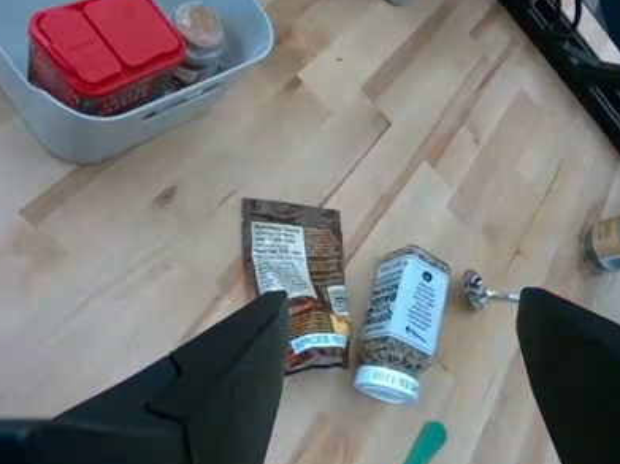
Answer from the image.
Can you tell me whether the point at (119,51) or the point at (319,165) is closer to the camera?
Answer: the point at (119,51)
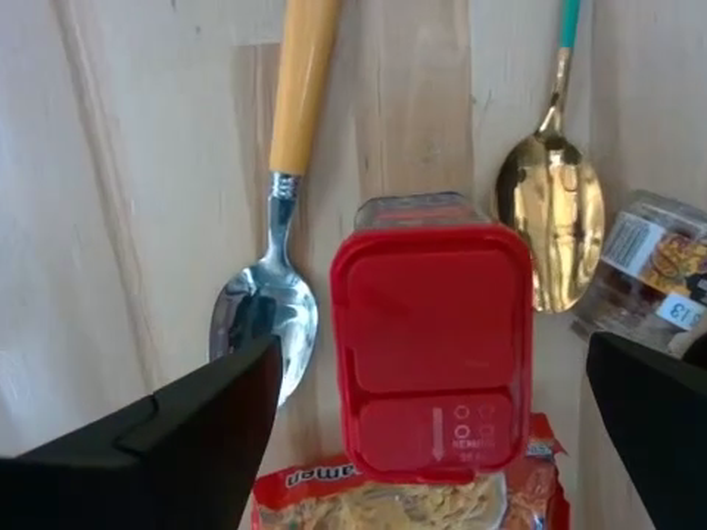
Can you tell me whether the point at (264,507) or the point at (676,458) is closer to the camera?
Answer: the point at (676,458)
